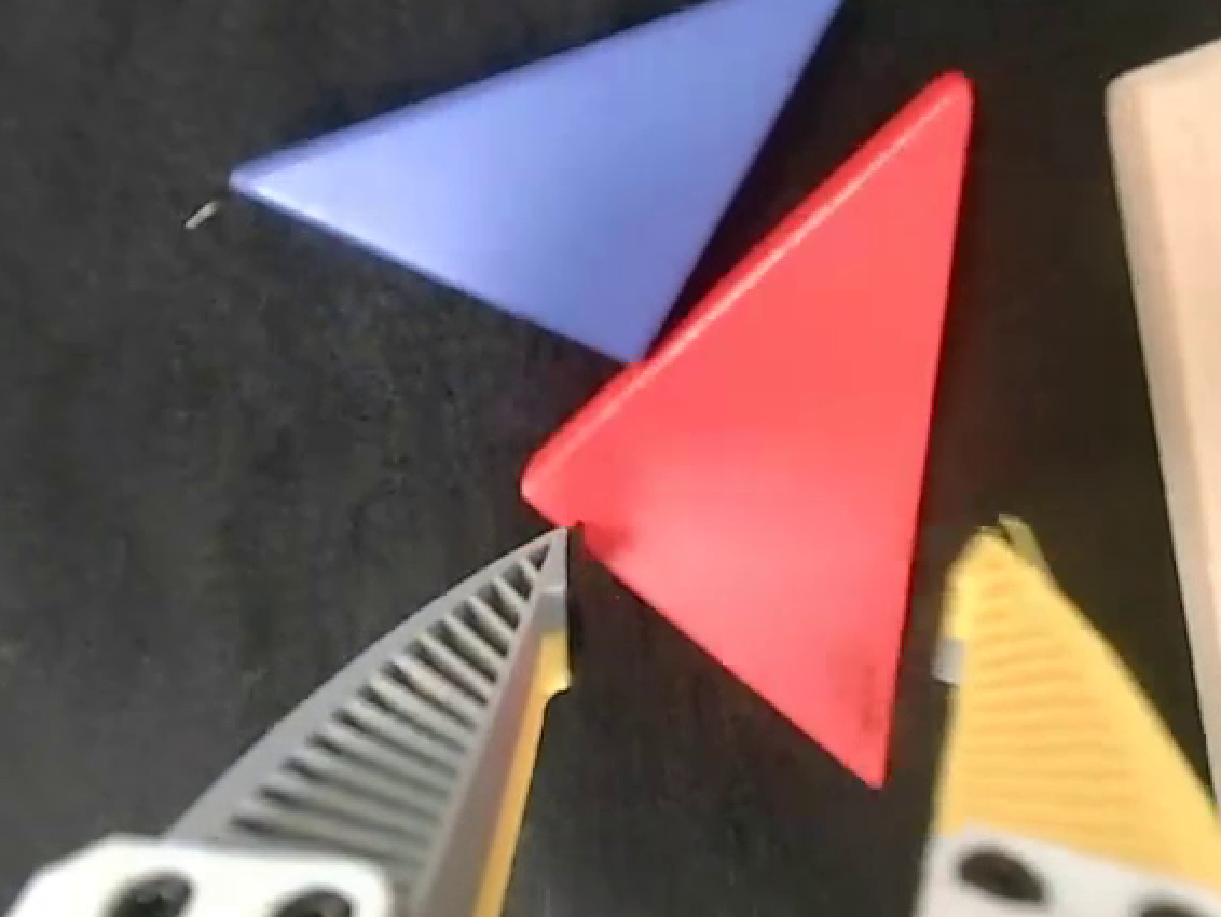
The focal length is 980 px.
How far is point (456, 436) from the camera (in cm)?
12.4
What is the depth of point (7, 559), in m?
0.132
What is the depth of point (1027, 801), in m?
0.083
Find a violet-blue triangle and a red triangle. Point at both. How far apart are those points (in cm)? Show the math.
Violet-blue triangle: pixel (557, 175), depth ≈ 10.4 cm
Red triangle: pixel (773, 413), depth ≈ 11.8 cm
Offset in the image plane ≈ 3.5 cm
Depth offset = 11.8 - 10.4 = 1.4 cm
Distance = √(offset in the image plane² + depth offset²) = √(3.5² + 1.4²) = 3.8 cm
